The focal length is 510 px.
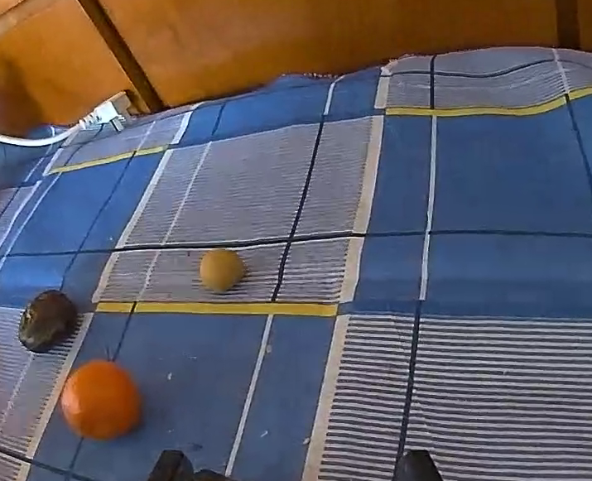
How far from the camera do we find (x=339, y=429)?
20.4 cm

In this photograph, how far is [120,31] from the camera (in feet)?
1.405

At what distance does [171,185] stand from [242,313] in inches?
5.75

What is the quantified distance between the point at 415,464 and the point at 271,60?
1.281 ft

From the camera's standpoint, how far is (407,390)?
20.6 cm

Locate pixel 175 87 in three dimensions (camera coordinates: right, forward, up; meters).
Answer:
(-0.114, 0.466, 0.150)

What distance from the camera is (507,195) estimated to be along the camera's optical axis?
25.7cm

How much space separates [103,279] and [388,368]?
0.204m

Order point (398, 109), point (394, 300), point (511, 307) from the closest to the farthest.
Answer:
point (511, 307)
point (394, 300)
point (398, 109)

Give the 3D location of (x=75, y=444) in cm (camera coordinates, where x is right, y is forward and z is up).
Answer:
(-12.1, 24.2, -10.7)

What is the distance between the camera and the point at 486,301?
220 millimetres

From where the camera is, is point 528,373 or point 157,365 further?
point 157,365

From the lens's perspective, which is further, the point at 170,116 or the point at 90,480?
the point at 170,116

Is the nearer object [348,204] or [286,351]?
[286,351]

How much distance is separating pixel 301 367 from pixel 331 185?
0.121m

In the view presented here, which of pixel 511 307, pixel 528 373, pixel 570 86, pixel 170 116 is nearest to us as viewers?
pixel 528 373

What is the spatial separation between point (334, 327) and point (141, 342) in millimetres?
114

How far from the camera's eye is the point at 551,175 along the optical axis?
255 millimetres

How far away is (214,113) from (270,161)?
0.098 m

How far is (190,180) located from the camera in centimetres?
36.3

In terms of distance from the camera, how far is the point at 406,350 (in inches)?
8.60

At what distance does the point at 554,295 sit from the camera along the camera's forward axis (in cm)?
21.0

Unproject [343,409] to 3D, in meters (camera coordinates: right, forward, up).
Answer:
(0.021, 0.210, -0.072)
